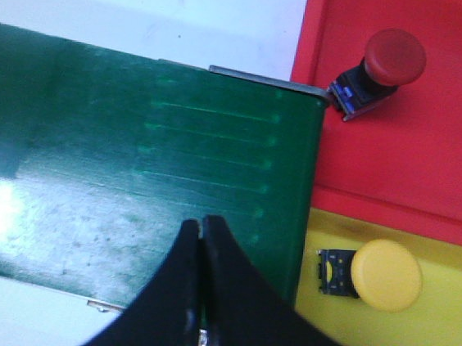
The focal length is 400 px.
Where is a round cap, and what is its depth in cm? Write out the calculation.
Pixel: (386, 272)
Edge pixels: (386, 240), (386, 311)
Size in the image = 311 - 240 = 71 px
Real size: about 3.7 cm
Depth = focal length * real size / size in the image = 400 * 3.7 / 71 = 20.8 cm
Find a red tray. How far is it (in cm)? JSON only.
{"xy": [391, 164], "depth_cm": 31.5}
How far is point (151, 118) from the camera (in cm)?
24.8
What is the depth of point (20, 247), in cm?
22.5
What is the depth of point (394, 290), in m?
0.22
